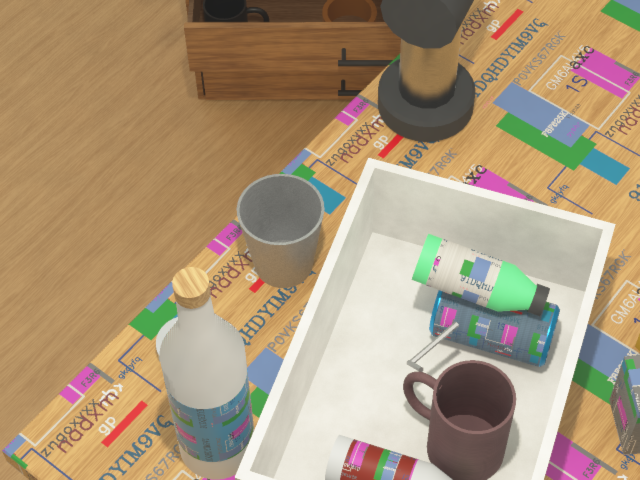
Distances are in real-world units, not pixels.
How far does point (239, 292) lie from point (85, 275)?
990 millimetres

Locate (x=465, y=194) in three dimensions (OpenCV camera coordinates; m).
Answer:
(0.148, -0.046, 1.397)

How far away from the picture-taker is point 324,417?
138.2cm

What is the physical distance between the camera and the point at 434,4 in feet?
4.61

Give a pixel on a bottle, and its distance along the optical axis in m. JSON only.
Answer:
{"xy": [206, 381], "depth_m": 1.190}

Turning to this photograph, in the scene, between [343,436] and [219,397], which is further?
[343,436]

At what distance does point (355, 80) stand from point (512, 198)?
121.0 cm

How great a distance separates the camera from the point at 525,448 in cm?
136.0

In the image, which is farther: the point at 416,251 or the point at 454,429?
the point at 416,251

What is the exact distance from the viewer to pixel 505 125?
5.237ft

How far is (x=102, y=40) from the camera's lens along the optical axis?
8.924 ft

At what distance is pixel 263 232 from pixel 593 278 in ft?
1.19

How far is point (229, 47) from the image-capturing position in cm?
227.6

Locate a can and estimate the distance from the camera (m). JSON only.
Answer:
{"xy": [496, 328], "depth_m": 1.372}

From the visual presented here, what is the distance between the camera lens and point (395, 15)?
144.2 cm

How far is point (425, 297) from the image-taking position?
146.1 centimetres

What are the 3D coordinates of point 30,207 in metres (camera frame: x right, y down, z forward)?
(-0.527, -0.059, 2.491)

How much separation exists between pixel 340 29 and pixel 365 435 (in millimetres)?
1023

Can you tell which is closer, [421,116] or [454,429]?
[454,429]
